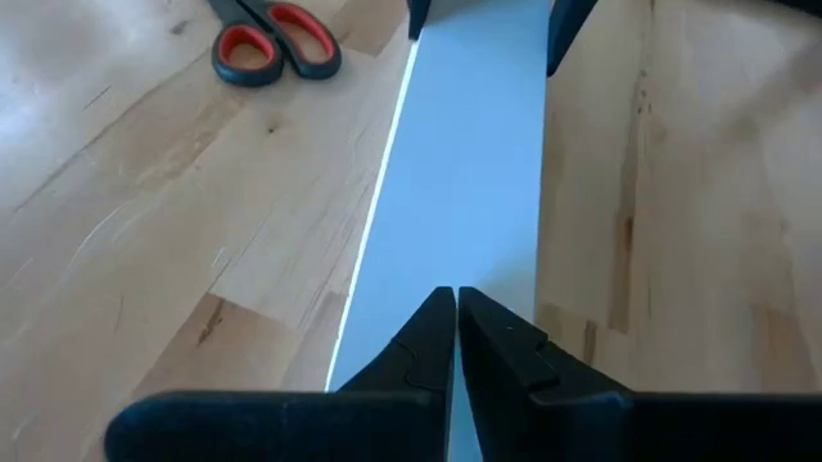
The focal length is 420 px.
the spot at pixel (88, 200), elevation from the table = 0.000 m.
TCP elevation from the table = 0.065 m.
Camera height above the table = 0.164 m.
